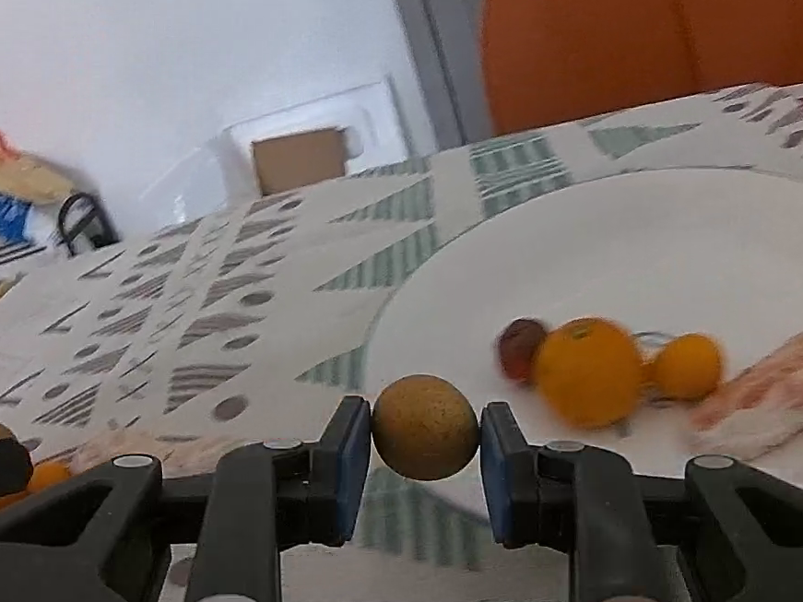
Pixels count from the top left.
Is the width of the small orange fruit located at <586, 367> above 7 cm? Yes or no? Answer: no
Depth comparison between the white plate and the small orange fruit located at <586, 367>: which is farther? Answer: the white plate
